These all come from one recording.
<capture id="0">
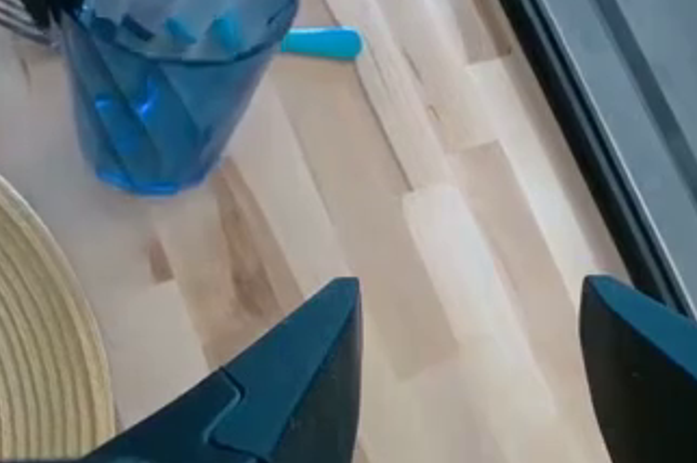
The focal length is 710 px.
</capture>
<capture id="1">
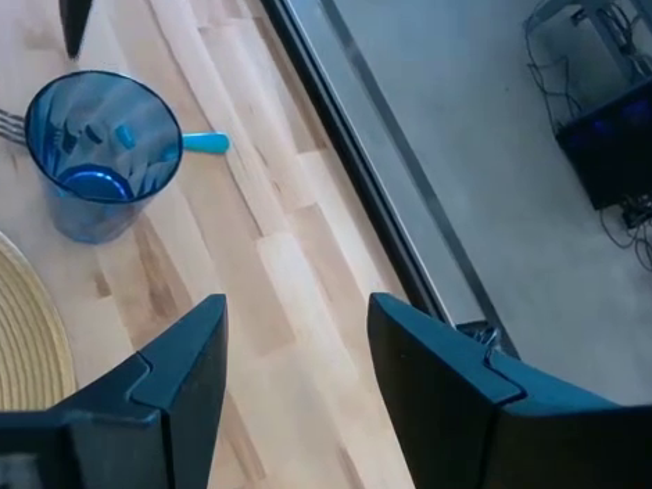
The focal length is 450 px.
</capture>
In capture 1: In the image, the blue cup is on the left.
